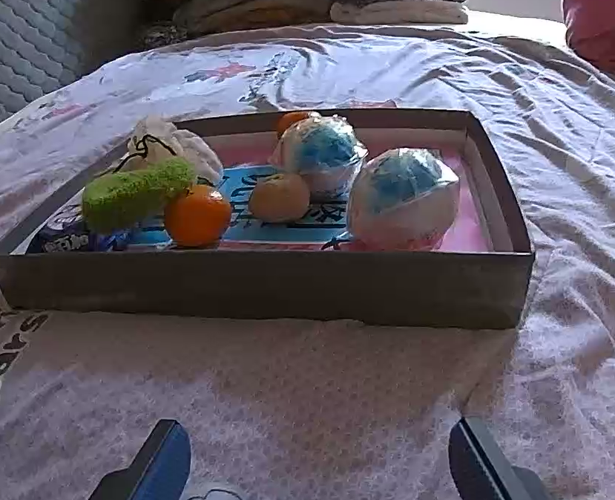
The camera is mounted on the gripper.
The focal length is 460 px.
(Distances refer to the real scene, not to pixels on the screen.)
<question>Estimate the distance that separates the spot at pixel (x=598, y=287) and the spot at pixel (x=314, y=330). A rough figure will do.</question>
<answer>14 cm.</answer>
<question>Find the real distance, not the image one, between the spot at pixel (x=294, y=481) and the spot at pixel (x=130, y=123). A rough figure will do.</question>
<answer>49 cm.</answer>
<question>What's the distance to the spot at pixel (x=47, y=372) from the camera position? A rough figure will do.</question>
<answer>18 cm.</answer>
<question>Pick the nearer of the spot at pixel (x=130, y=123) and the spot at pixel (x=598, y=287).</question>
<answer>The spot at pixel (x=598, y=287).</answer>
